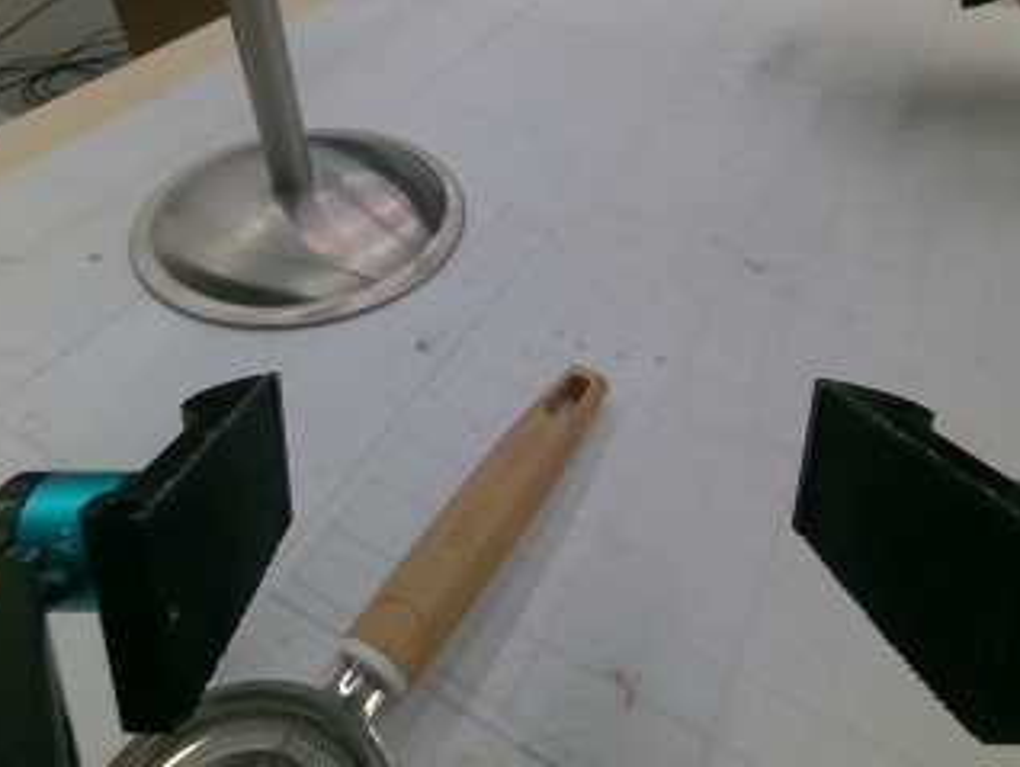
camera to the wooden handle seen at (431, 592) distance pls It's roughly 177 millimeters from the lens.
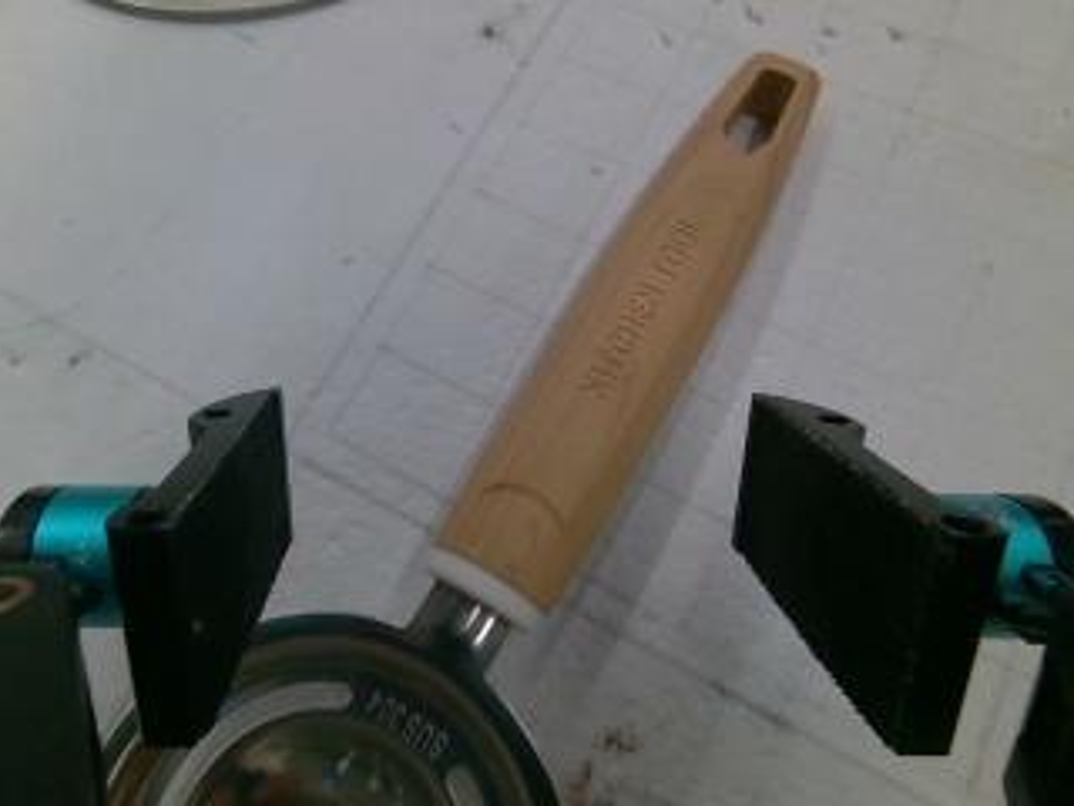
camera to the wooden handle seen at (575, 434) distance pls It's roughly 114 millimeters from the lens.
